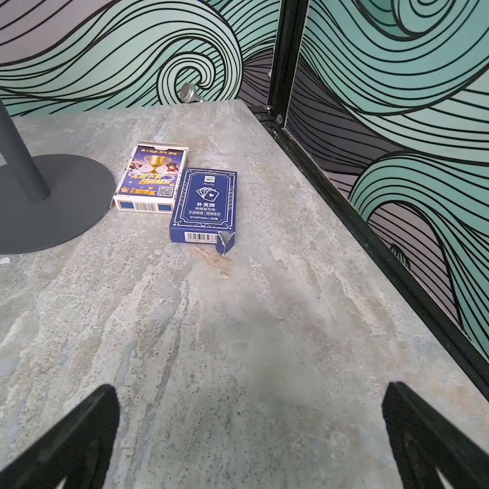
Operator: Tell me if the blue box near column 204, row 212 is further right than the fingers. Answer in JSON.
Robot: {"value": false}
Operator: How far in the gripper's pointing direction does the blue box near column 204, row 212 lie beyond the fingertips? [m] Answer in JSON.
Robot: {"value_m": 0.192}
